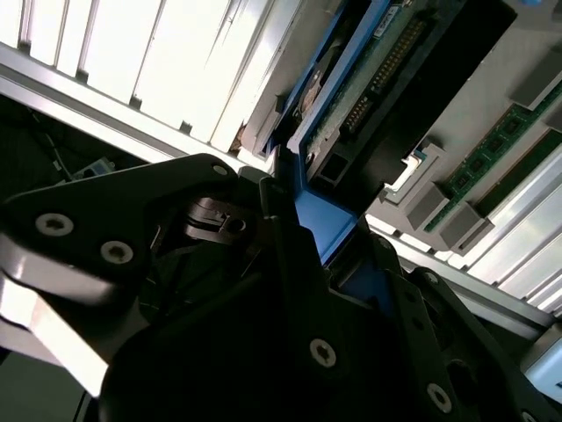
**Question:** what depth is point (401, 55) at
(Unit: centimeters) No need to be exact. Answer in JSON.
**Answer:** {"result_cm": 10}

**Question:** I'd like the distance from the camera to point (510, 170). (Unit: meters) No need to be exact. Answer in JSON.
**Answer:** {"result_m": 0.27}

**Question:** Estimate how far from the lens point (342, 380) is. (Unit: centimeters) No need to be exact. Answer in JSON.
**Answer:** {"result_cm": 6}

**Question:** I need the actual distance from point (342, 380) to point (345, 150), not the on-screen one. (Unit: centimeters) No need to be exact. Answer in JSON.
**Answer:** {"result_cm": 7}

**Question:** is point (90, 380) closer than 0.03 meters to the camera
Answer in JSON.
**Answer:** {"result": false}

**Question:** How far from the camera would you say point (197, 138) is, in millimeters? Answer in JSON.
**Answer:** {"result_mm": 272}

